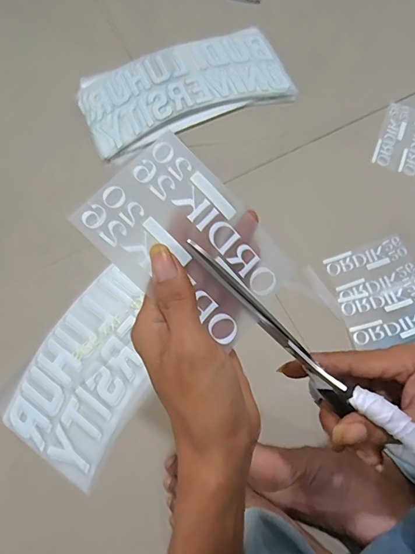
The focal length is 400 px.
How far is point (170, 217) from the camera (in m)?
0.24
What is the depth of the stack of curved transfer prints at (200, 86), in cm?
61.0
